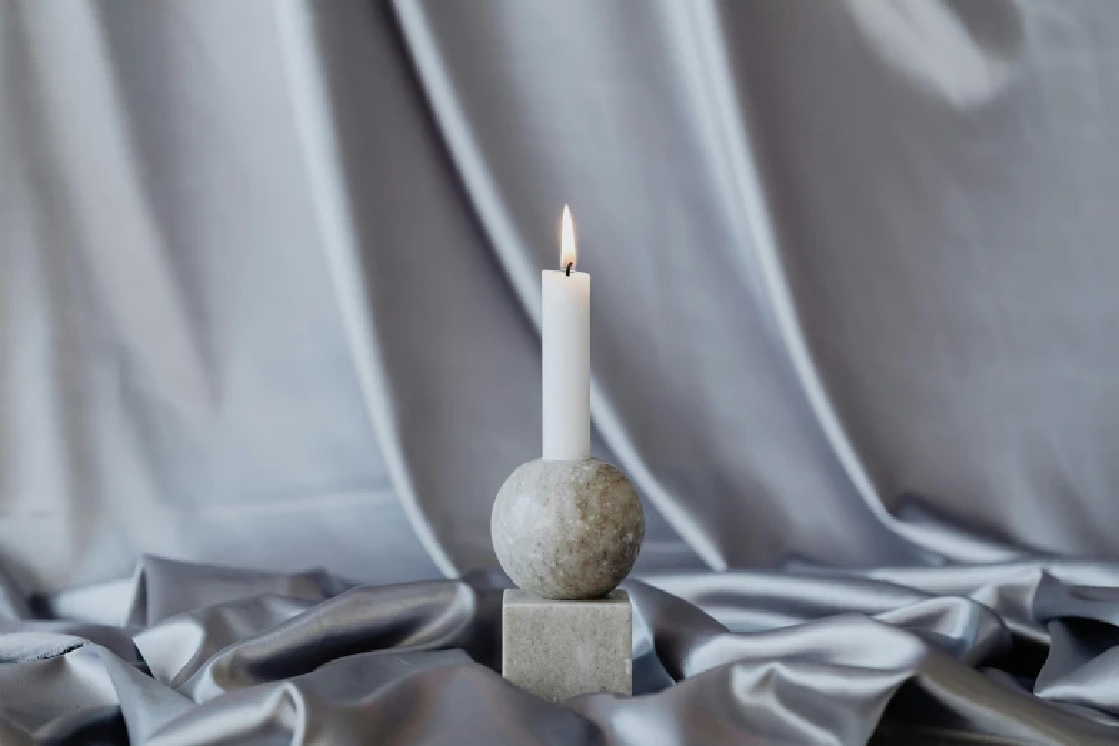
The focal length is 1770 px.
The stone sphere at [568, 528] width, in millimetres?

69

how wide would u say the white candle at [566, 353] is
Measure in millimetres.

21

I'm about to grab the candle holder at [568, 576]. How wide is it, in millimetres?

56

Tell me the actual length of the candle holder at [568, 576]. Measure in millimetres.

106

